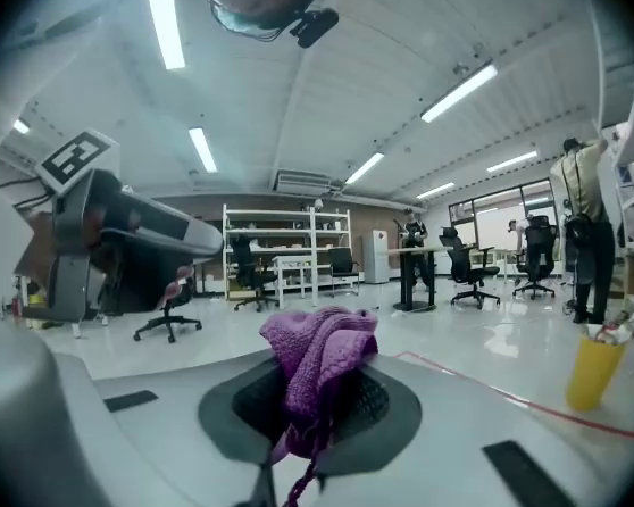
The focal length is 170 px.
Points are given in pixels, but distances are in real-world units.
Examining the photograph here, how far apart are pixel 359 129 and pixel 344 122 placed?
307 mm

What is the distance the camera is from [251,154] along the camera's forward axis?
2.93m

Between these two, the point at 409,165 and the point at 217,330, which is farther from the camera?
the point at 409,165

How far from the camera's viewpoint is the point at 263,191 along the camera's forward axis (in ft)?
13.48

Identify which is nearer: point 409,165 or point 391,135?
point 391,135

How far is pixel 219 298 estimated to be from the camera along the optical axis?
315.6 centimetres

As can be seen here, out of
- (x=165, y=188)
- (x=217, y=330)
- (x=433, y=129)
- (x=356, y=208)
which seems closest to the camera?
(x=217, y=330)

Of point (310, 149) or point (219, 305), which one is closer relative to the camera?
point (219, 305)

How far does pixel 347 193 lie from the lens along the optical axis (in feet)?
16.49

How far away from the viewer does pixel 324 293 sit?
3.48m

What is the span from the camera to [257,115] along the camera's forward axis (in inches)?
81.00

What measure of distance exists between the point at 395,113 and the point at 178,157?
387.6cm

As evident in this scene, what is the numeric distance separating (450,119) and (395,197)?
304.4 centimetres

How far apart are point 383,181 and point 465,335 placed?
14.135 feet

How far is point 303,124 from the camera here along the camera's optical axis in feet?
7.78

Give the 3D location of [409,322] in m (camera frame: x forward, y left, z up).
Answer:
(1.473, -0.900, -0.664)

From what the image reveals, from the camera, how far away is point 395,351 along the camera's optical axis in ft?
3.18

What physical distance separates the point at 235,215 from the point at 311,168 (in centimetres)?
199.5

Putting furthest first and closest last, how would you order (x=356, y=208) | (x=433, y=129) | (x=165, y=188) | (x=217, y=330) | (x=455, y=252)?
(x=356, y=208) > (x=165, y=188) > (x=433, y=129) > (x=455, y=252) > (x=217, y=330)

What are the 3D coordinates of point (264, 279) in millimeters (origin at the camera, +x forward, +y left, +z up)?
(2419, 769, -369)

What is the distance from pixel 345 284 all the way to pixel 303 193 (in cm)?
264.8

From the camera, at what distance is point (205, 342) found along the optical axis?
45.42 inches

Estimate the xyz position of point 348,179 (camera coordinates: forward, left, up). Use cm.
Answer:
(359.3, -68.3, 164.5)
